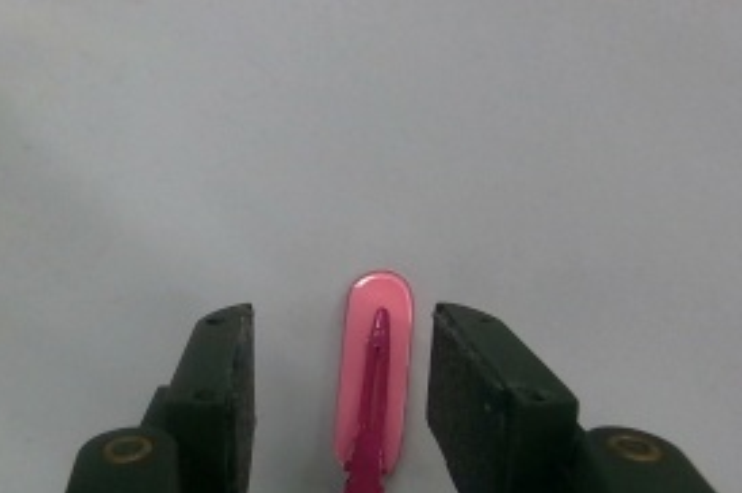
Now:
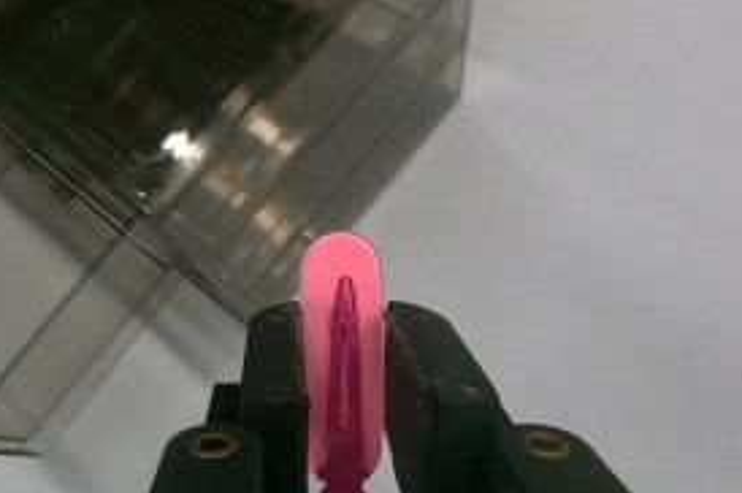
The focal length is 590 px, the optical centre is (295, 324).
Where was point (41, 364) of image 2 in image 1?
out of view
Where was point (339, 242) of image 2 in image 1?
moved
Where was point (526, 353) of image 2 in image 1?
hidden
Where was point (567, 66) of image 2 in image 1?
out of view
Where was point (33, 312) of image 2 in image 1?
out of view
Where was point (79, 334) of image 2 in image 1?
out of view
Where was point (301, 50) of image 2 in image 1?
out of view
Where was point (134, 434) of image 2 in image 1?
out of view
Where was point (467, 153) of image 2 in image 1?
out of view
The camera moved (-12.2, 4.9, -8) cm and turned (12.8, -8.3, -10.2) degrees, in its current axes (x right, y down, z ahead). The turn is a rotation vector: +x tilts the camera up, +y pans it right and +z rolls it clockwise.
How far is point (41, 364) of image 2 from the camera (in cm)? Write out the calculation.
In image 1: out of view, so can't triangulate
Depth by eye ≈ 15.5 cm
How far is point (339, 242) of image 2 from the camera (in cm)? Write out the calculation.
In image 1: it moved, so can't triangulate
Depth by eye ≈ 9.6 cm
